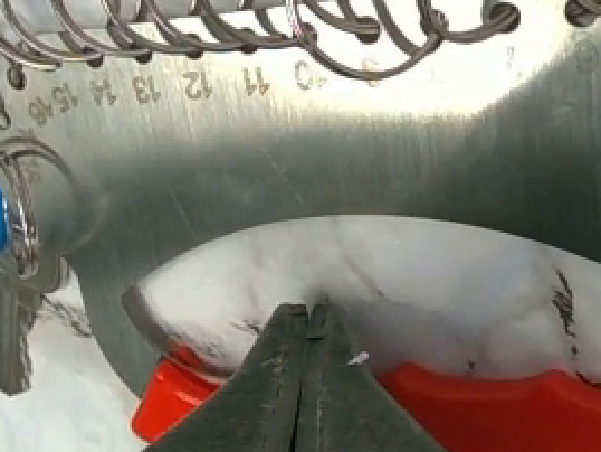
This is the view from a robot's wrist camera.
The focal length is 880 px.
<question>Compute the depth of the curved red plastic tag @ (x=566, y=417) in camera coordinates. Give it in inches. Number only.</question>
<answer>5.2</answer>
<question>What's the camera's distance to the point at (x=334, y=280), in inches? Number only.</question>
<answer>5.9</answer>
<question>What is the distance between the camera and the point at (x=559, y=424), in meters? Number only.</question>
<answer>0.132</answer>
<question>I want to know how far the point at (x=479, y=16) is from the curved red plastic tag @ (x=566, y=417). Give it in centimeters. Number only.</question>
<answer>6.1</answer>
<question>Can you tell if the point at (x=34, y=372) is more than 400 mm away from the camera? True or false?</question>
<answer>false</answer>
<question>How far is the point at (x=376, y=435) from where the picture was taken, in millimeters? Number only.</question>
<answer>90</answer>
